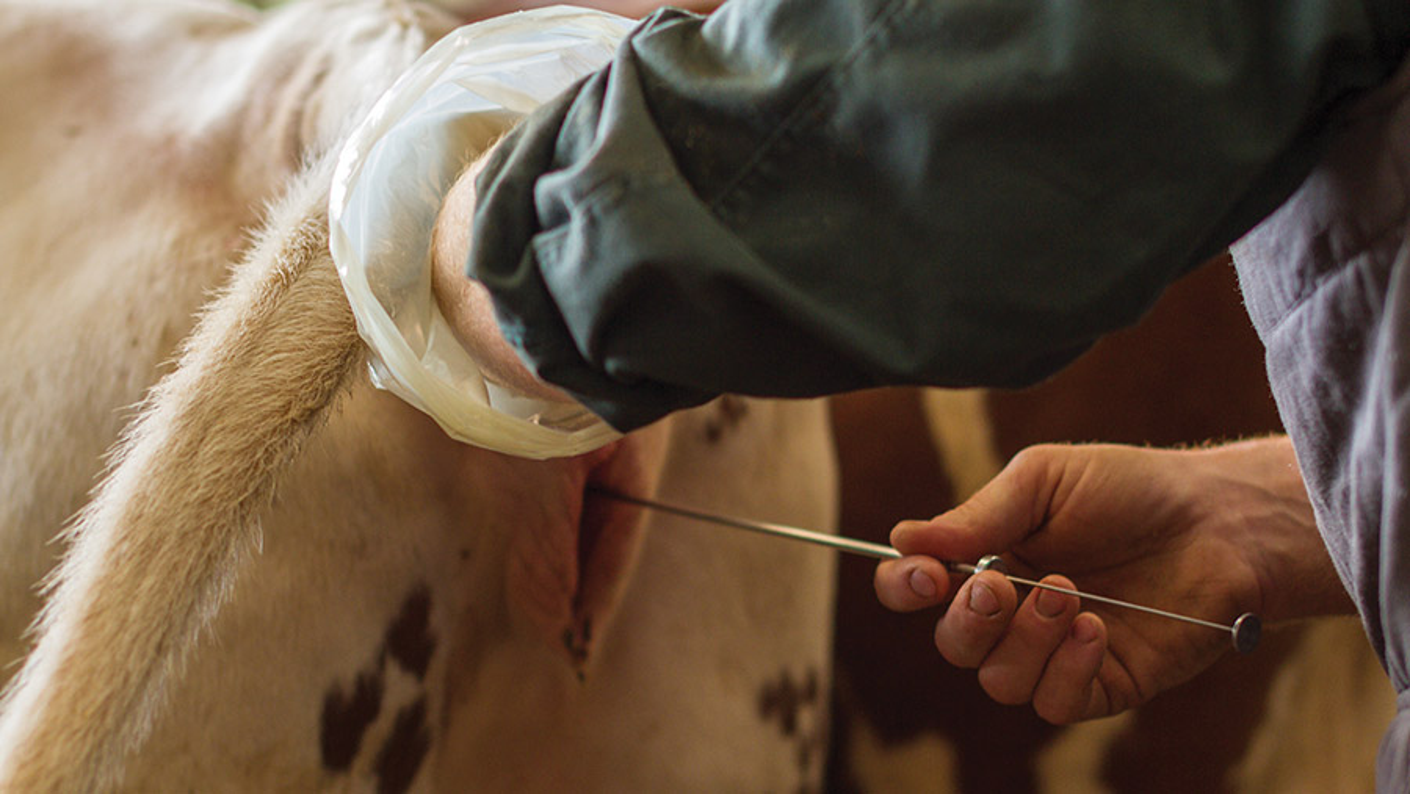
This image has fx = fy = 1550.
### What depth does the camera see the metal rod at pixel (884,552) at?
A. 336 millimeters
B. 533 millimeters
B. 533 millimeters

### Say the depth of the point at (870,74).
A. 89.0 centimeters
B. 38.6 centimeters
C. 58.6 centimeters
B. 38.6 centimeters

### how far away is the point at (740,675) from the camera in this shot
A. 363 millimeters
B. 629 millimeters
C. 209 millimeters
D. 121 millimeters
B. 629 millimeters

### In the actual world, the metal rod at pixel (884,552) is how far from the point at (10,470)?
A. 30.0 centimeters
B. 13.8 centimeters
A. 30.0 centimeters

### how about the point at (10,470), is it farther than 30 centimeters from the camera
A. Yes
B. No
A. Yes

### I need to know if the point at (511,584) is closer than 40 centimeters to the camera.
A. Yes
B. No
B. No

